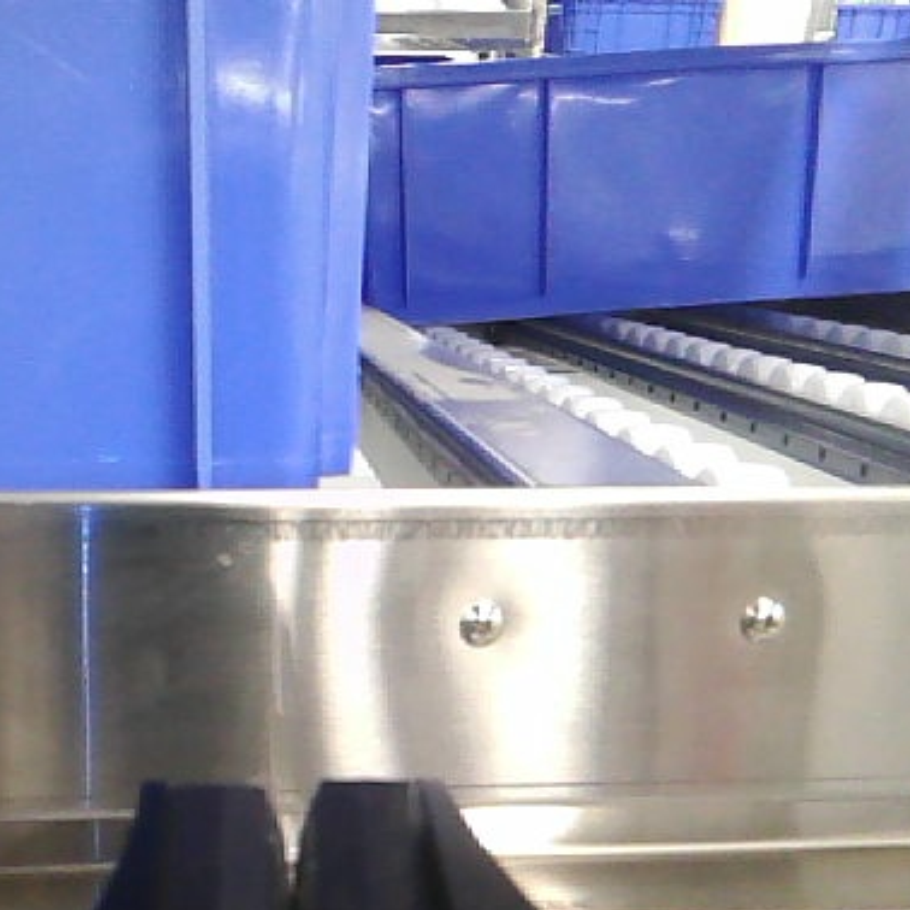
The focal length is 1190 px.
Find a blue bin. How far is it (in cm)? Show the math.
Position in the image: (550, 186)
Opposite edges: (682, 50), (697, 303)
Apparent size = sqrt((697 - 682)^2 + (303 - 50)^2) = 253 px
Actual size ≈ 16.8 cm
Distance = focal length * actual size / apparent size = 1190 * 16.8 / 253 = 79.0 cm
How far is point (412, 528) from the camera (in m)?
0.228
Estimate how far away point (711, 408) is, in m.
0.674
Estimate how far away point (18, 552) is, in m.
0.231
